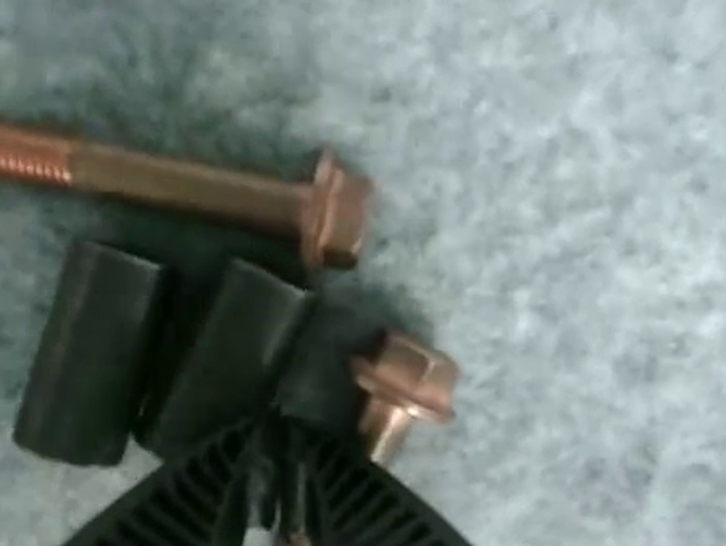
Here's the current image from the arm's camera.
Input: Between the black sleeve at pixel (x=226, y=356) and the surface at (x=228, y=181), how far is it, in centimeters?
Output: About 2.7 centimeters
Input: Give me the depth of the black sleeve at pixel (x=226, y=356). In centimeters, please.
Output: About 11.4 centimeters
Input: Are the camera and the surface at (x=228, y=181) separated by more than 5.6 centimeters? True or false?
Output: True
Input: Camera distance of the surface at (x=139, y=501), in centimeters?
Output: About 9.8 centimeters
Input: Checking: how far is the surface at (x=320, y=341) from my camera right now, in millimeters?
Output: About 124 millimeters
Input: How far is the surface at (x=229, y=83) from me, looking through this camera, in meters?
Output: About 0.120 meters
